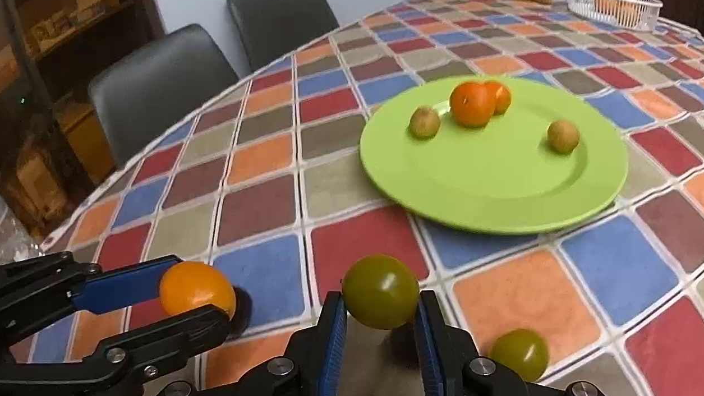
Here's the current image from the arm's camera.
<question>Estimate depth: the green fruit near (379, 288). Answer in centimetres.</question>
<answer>10.9 cm</answer>
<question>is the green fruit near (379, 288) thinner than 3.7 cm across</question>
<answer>Yep</answer>
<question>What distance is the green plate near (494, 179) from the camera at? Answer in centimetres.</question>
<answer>24.6 cm</answer>
